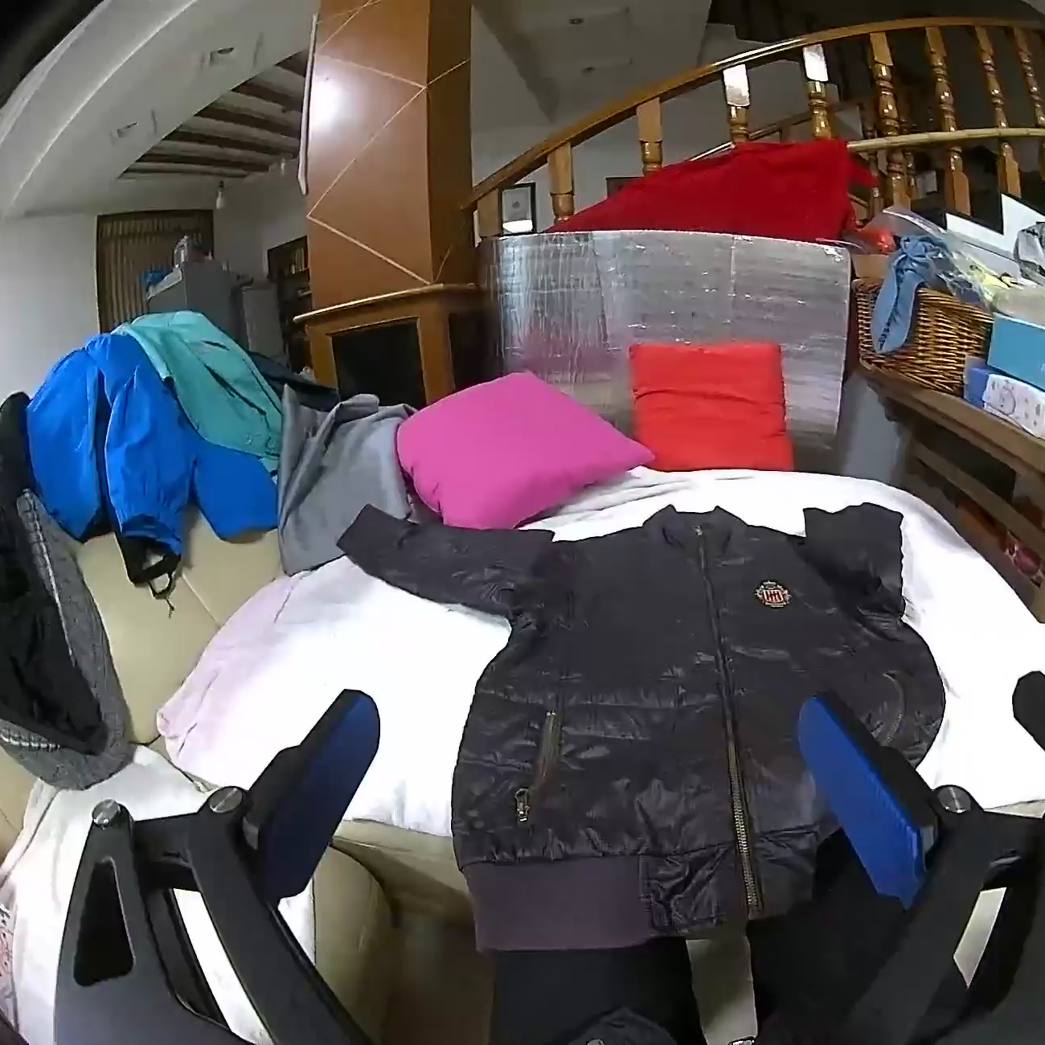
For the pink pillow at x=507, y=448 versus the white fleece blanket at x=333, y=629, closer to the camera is the white fleece blanket.
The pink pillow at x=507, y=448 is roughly fourteen inches across.
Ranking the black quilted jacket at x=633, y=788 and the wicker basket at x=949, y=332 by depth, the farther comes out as the wicker basket.
